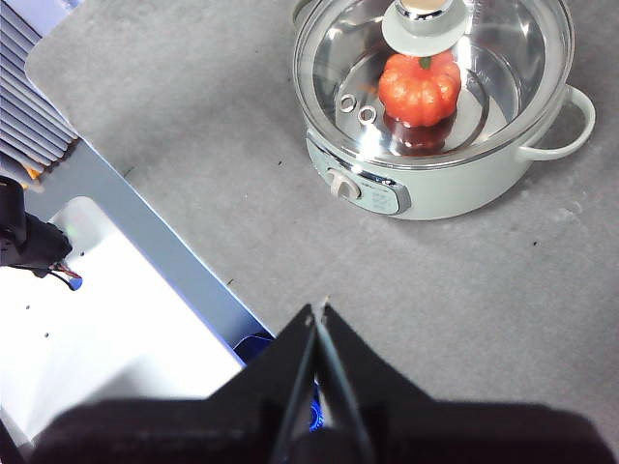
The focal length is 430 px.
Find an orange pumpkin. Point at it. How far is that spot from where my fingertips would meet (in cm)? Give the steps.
Where the fingertips would meet: at (316, 314), depth ≈ 13.4 cm
Orange pumpkin: at (418, 87), depth ≈ 41.9 cm
Ahead = object depth − fingertip depth = 41.9 − 13.4 = 28.5 cm
Right of the fingertips ≈ 9.7 cm
Down from the fingertips ≈ -16.3 cm
Straight-line distance = √(ahead² + right² + down²) = √(28.5² + 9.7² + (-16.3)²) = 34.2 cm
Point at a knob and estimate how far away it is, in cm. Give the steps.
Pixel: (344, 188)
Edges: (327, 176), (356, 198)
Size in pixels = √((356 − 327)² + (198 − 176)²) = 36 px
Real size ≈ 3.7 cm
Depth = focal length × real size ÷ size in pixels = 430 × 3.7 ÷ 36 = 44.2 cm
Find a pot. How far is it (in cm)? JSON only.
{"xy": [439, 171], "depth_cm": 35.5}
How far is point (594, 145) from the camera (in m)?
0.466
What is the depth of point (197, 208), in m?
0.545
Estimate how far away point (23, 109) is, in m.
1.424
